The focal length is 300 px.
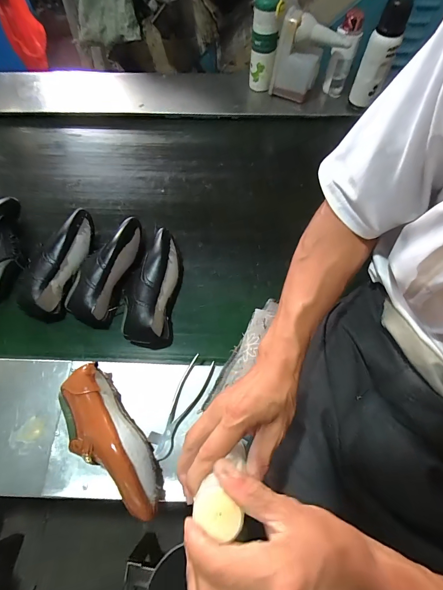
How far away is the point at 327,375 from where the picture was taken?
400 mm

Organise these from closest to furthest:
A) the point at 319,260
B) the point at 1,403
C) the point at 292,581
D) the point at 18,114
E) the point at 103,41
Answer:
1. the point at 292,581
2. the point at 319,260
3. the point at 1,403
4. the point at 18,114
5. the point at 103,41

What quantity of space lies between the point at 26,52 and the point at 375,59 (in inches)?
77.75

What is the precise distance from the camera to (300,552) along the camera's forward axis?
0.637 ft

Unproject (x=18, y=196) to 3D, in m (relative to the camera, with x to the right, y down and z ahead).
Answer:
(-0.549, -0.266, 0.793)

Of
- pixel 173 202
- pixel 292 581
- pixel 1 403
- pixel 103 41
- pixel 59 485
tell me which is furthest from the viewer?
pixel 103 41

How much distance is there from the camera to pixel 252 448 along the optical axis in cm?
30.8

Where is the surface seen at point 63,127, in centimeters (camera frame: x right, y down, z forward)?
(-49.2, -52.1, 91.2)

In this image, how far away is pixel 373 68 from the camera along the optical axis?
0.805m

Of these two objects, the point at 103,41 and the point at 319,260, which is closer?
the point at 319,260

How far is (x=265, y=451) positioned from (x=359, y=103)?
3.260 ft

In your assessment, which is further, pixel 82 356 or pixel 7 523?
pixel 7 523

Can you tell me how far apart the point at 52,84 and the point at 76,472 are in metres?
1.172

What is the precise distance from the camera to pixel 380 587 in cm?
20.4

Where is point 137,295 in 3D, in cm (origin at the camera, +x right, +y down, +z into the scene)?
(-17.0, 0.1, 60.1)

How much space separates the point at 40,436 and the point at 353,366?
0.538 metres

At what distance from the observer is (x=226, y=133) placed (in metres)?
0.897

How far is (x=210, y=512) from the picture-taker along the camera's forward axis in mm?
234

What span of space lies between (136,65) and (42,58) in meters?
1.013

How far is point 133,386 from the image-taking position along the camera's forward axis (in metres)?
1.082

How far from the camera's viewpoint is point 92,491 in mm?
496

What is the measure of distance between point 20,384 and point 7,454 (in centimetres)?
11.7

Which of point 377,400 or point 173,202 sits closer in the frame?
point 377,400
